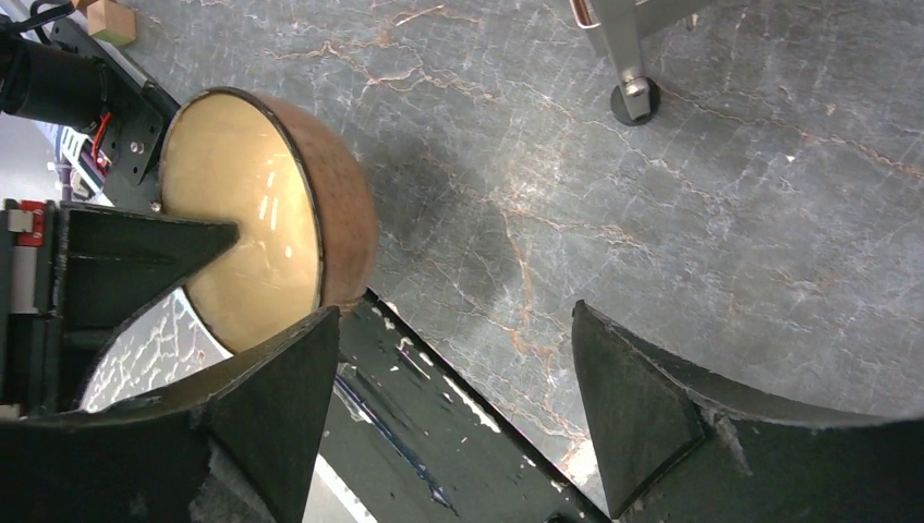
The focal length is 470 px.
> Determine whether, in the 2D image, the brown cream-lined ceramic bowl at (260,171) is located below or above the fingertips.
Above.
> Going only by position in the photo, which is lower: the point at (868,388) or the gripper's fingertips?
The point at (868,388).
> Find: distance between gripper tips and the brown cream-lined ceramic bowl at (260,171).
Roughly 166 millimetres.
